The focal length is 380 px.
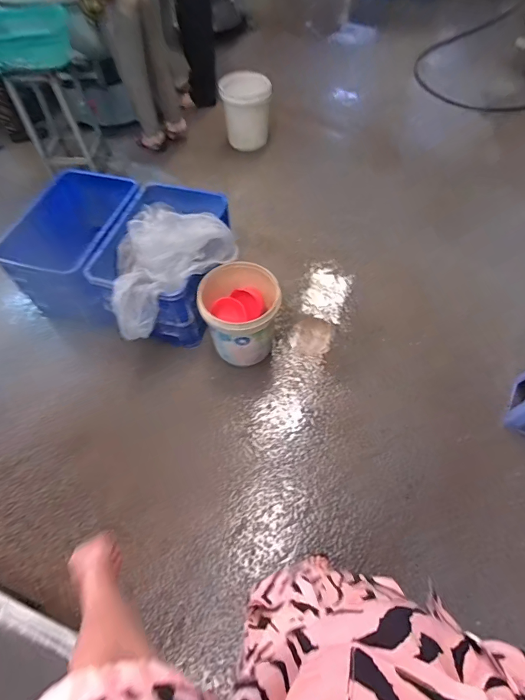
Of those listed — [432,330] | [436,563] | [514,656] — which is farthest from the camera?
[432,330]

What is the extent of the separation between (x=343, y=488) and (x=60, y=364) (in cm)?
133.3

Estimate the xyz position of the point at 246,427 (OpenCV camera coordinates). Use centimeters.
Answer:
(-6.4, 30.4, 148.2)

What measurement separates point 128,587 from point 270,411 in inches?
29.52

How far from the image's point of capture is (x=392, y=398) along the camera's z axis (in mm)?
1555

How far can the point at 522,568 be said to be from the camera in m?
1.28

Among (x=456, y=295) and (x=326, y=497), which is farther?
(x=456, y=295)

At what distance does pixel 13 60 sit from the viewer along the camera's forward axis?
1.95 meters

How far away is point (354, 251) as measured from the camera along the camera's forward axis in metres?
2.06

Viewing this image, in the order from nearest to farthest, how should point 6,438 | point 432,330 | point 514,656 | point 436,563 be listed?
point 514,656
point 436,563
point 6,438
point 432,330

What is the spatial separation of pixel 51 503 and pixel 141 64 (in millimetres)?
2241

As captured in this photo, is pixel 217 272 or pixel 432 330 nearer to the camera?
pixel 217 272

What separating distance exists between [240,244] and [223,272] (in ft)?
2.14

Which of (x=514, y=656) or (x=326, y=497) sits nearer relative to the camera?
(x=514, y=656)

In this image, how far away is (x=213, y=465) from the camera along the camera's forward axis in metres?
1.42

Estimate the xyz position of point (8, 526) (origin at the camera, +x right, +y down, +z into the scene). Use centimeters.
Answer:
(-87.2, 60.7, 128.9)

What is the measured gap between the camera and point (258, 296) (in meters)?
1.53

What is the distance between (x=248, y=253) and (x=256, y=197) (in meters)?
0.37

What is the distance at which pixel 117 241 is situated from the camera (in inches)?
62.50

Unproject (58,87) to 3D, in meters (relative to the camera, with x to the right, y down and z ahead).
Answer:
(-1.095, -1.409, 2.019)

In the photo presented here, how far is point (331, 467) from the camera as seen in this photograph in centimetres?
139.1

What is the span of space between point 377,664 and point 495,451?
1505 mm

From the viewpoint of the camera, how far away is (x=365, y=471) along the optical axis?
54.24 inches
